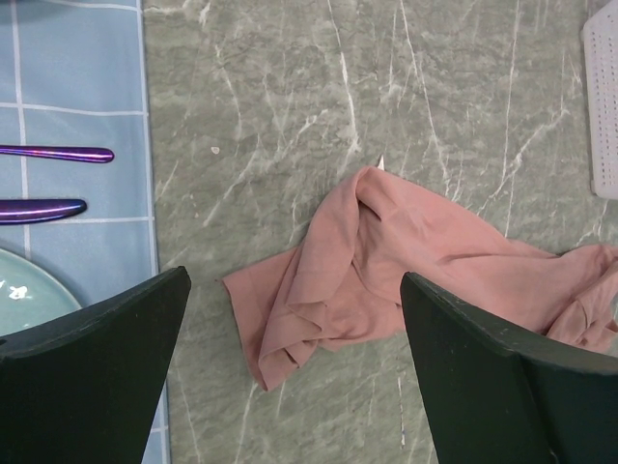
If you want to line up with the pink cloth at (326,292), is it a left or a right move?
Right
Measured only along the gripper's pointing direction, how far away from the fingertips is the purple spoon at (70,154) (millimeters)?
Approximately 138mm
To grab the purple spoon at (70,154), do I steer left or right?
Left
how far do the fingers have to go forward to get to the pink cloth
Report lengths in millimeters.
Approximately 86mm
